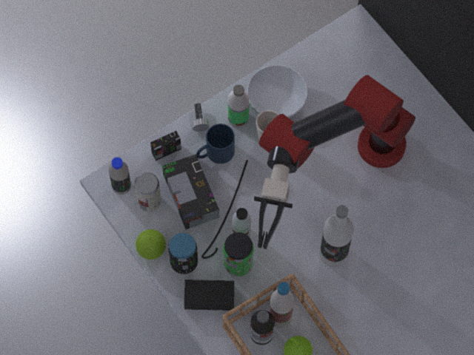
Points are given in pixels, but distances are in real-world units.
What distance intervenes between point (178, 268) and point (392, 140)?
2.152ft

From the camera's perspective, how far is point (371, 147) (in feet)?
11.796

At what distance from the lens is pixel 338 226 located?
10.788ft

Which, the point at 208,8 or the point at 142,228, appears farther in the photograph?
the point at 208,8

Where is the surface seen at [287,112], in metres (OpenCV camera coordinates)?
(0.143, -0.185, 3.676)

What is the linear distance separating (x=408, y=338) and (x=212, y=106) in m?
0.855

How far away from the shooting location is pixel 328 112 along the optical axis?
3.247 m

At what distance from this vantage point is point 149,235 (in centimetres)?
345.0

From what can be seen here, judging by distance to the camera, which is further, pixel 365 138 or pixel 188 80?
pixel 188 80

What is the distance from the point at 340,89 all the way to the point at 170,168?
0.552 metres

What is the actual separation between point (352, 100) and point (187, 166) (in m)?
0.567

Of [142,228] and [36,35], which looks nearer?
[142,228]

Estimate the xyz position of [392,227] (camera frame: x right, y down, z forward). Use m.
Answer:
(0.421, 0.136, 3.542)

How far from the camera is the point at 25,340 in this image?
4.111 m

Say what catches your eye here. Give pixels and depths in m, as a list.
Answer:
- bottle (119, 176): 3.478 m

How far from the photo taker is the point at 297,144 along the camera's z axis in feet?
10.701

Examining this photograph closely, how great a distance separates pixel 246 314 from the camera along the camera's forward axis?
11.279 ft

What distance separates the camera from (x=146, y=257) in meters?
3.456
